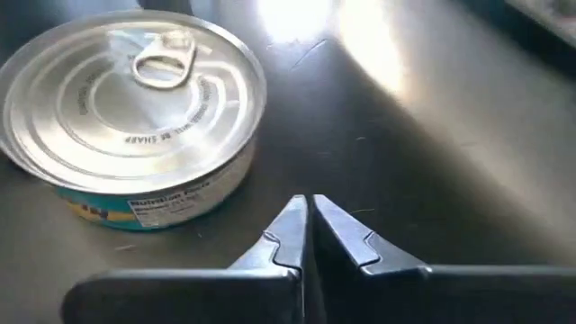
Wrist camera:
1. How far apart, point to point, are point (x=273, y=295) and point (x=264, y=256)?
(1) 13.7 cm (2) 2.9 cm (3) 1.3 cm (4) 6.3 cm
(2) 2.9 cm
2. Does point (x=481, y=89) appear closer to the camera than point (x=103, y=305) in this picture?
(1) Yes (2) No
(2) No
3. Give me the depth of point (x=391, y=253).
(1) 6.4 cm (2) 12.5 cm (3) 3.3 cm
(1) 6.4 cm
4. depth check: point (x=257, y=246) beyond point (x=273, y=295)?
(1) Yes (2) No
(1) Yes
